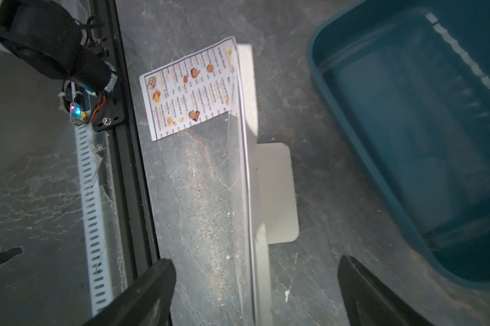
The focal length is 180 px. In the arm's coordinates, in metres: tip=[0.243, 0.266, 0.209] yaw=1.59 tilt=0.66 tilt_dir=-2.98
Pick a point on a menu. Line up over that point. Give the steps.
Menu: pixel (189, 90)
Spot straight below the gripper: (270, 222)
Offset right in the picture ≈ -0.157 m
Offset up in the picture ≈ 0.228 m
Picture right, in the arm's axes = (cos(yaw), sin(yaw)) = (cos(1.59), sin(1.59)) = (-0.019, 1.000)
Picture up, in the arm's axes = (-sin(yaw), cos(yaw)) = (-1.000, -0.019)
Move = offset right · picture right + offset up · picture up = -0.157 · (-0.019, 1.000) + 0.228 · (-1.000, -0.019) = (-0.225, -0.161) m
Target = tip + move = (0.243, 0.266) + (-0.225, -0.161) = (0.018, 0.105) m
Length of the move = √((-0.225)² + (-0.161)²) = 0.277 m
Already lined up (within 0.02 m)? 0.277 ≥ 0.02, so no
